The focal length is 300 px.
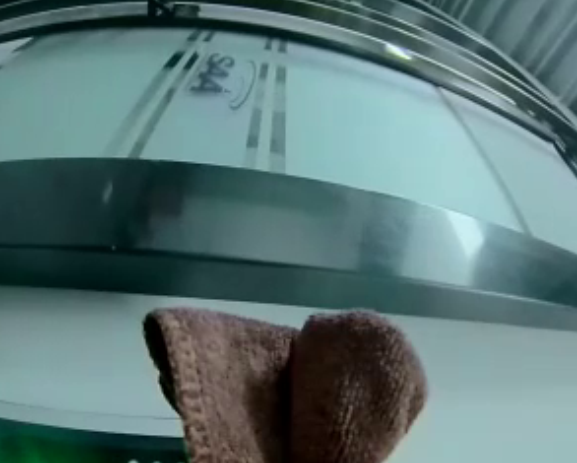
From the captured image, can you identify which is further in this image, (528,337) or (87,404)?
(528,337)

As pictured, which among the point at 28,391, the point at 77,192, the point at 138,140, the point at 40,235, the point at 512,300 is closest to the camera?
the point at 28,391

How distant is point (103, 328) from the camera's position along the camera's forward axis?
0.145 meters

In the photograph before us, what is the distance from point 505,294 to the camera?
18.3 centimetres

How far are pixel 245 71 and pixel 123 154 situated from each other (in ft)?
1.063

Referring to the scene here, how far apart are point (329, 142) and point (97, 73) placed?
43.8 cm

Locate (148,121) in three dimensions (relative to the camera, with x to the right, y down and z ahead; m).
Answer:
(-0.186, -0.155, 0.393)

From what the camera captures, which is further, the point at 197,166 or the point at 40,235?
the point at 197,166

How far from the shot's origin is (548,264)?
8.91 inches

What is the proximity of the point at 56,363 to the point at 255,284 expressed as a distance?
118 millimetres

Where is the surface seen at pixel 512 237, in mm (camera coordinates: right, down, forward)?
(203, -5, 235)

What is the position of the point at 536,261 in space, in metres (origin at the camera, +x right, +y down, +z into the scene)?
(0.224, 0.015, 0.223)

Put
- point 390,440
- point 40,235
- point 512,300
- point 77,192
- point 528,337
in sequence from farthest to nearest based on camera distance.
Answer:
point 528,337 > point 512,300 > point 77,192 > point 40,235 > point 390,440

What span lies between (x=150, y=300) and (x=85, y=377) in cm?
5.5

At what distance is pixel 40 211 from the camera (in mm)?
149

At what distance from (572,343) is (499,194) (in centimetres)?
33.2

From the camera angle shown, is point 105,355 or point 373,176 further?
point 373,176

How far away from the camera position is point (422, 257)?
184mm

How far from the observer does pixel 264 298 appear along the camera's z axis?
0.171m

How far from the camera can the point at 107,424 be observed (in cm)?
9.0

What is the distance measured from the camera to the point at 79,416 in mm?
90

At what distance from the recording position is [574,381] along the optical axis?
18.7cm

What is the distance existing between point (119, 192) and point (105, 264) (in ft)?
0.155
